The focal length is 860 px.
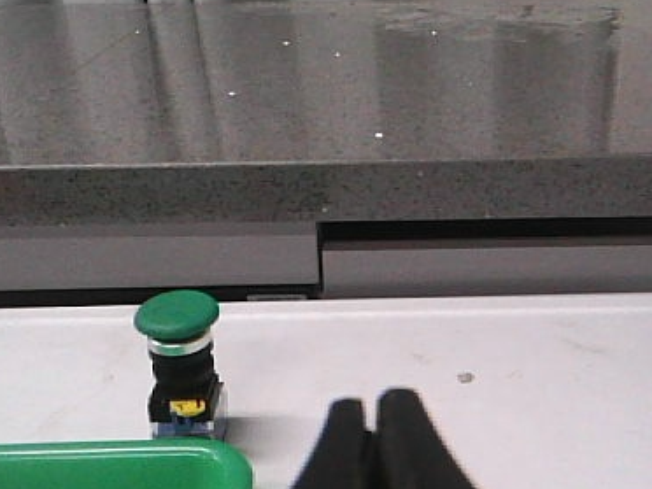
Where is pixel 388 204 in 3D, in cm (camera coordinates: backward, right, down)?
(-52.4, 3.8, -2.5)

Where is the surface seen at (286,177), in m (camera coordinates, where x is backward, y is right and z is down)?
(-0.521, -0.024, -0.040)

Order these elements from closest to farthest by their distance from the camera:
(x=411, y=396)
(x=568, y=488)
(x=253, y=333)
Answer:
1. (x=411, y=396)
2. (x=568, y=488)
3. (x=253, y=333)

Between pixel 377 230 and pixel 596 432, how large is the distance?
19.4cm

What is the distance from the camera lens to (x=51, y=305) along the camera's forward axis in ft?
1.92

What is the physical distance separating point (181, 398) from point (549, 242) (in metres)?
0.27

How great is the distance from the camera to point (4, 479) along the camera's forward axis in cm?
39.2

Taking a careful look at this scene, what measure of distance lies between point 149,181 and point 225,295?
0.312 feet

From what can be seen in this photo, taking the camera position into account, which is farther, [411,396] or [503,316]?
[503,316]

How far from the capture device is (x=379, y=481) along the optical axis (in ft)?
0.29

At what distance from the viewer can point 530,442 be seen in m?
0.42

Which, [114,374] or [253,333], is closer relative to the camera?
[114,374]

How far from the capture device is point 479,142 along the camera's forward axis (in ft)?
1.77

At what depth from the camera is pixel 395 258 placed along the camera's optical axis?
21.93 inches

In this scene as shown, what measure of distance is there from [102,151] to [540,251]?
286mm

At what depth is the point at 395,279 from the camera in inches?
22.20

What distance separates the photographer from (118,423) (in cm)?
45.6

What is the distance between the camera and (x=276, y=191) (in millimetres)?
525

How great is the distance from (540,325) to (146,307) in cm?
24.5

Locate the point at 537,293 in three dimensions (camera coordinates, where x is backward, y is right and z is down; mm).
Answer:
(-562, 139, 32)

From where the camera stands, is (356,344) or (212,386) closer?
(212,386)

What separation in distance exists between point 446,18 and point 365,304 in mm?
491

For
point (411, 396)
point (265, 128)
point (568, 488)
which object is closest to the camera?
point (411, 396)
